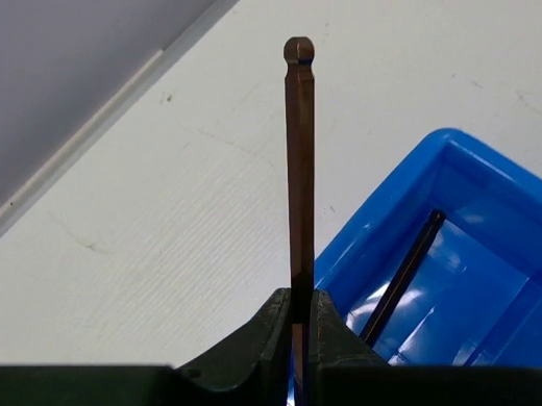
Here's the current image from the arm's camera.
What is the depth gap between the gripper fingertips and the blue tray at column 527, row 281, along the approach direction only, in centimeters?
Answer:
The blue tray at column 527, row 281 is 6.5 centimeters ahead.
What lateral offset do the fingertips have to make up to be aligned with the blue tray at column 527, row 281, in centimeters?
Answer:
Roughly 13.5 centimeters to the right.
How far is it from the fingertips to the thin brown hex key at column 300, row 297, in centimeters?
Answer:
About 1.0 centimeters straight-line.
